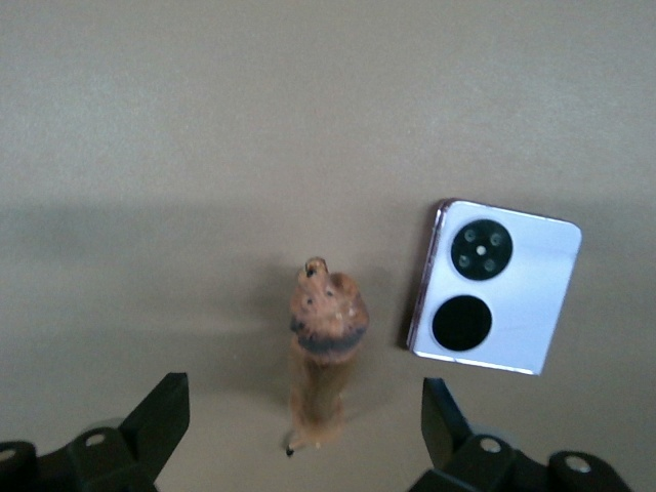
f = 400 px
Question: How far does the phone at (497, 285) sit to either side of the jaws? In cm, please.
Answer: right by 9.4 centimeters

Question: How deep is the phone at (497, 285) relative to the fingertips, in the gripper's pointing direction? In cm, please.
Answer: 3.9 centimeters

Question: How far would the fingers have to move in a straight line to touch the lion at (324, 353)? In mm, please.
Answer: 28 millimeters

